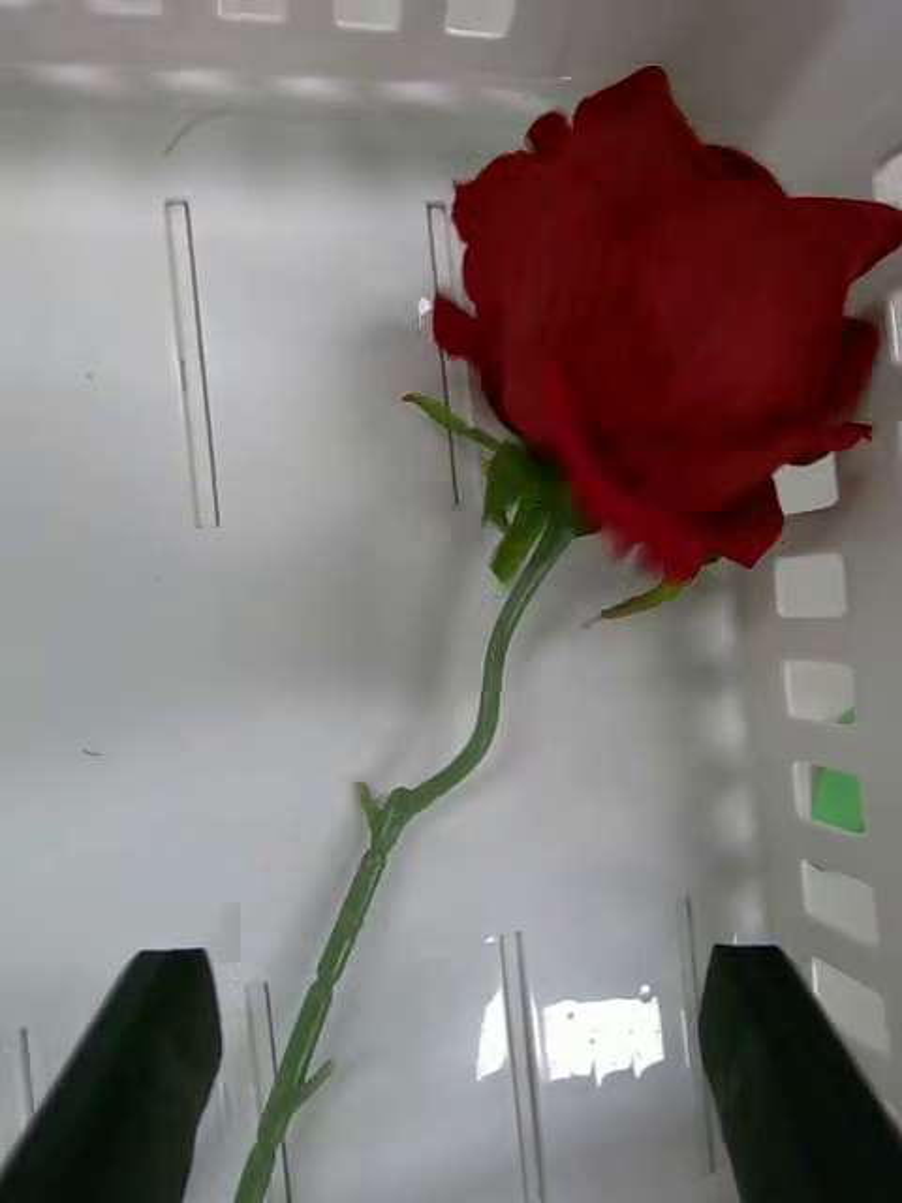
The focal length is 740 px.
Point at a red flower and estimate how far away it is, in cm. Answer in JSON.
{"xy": [666, 328], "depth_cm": 11.9}
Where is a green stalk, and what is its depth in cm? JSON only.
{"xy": [292, 1083], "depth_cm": 16.4}
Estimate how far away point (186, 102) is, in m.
0.165
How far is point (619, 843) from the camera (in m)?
0.183
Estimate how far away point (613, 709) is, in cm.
18.2
